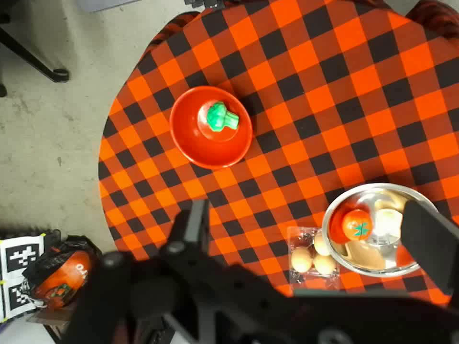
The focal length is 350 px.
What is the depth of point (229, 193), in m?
0.770
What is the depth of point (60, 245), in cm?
201.1
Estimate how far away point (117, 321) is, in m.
0.084
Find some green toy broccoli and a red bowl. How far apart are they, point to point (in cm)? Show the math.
Green toy broccoli: at (221, 118), depth ≈ 62.4 cm
Red bowl: at (215, 149), depth ≈ 71.0 cm
Offset in the image plane ≈ 5.2 cm
Depth offset = 71.0 - 62.4 = 8.6 cm
Total distance = √(offset in the image plane² + depth offset²) = √(5.2² + 8.6²) = 10.0 cm
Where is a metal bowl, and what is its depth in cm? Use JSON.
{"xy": [366, 256], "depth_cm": 68.7}
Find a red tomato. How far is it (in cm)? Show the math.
Position in the image: (355, 221)
Edge pixels: (357, 209), (357, 240)
Size in the image = 240 - 209 = 31 px
True size ≈ 5.7 cm
Depth = focal length × true size / size in the image = 350 × 5.7 / 31 = 64.4 cm
